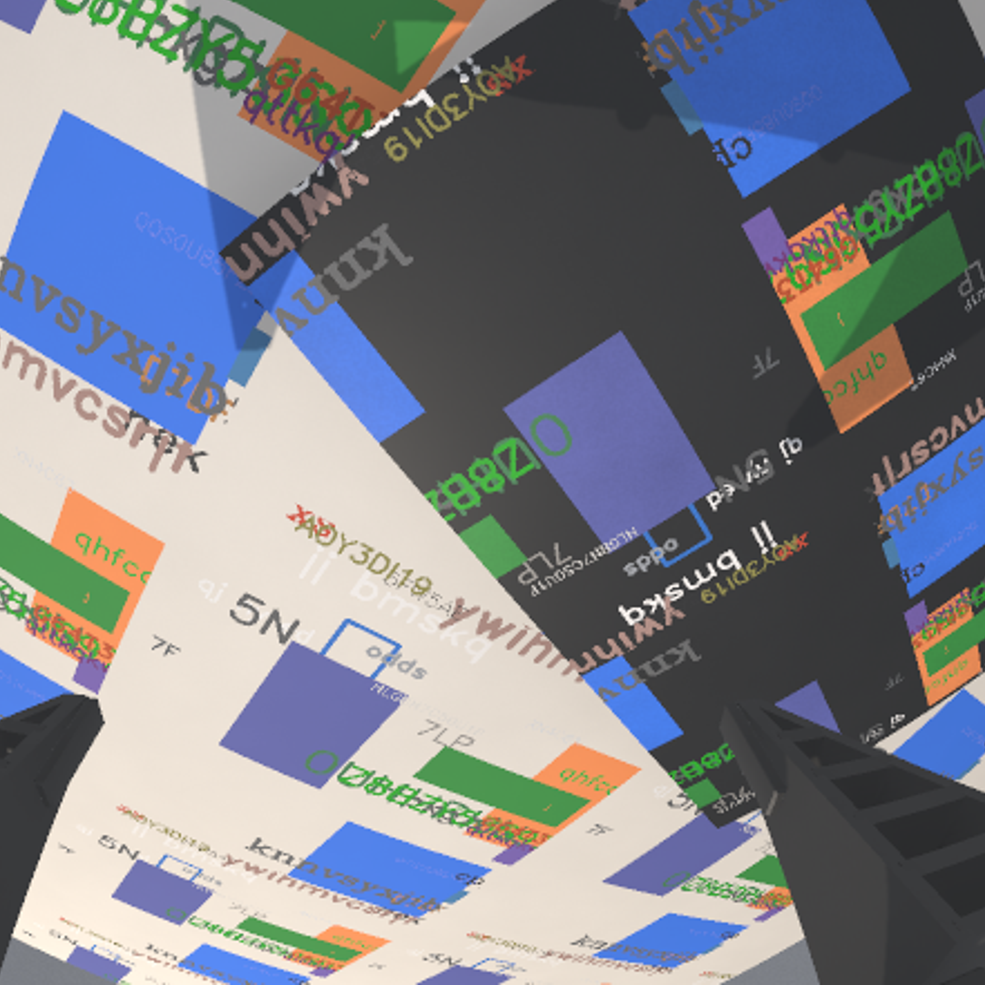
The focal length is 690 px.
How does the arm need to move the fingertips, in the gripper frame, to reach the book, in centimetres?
5.7 centimeters to the right, 5.9 centimeters up, 3.3 centimeters forward
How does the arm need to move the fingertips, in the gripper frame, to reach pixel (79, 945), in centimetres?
19.6 centimeters to the left, 27.9 centimeters down, 10.6 centimeters forward
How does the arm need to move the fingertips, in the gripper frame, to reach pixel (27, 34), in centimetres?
7.9 centimeters to the left, 12.3 centimeters up, 4.1 centimeters forward
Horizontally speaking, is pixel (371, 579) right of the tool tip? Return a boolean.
false
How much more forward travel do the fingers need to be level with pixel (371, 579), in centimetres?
5.9 centimeters
